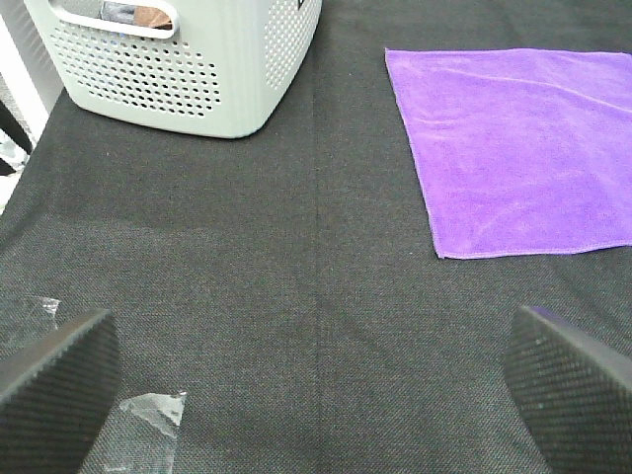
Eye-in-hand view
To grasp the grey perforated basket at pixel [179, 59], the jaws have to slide left.
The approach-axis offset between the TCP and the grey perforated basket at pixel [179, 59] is 37.7 cm.
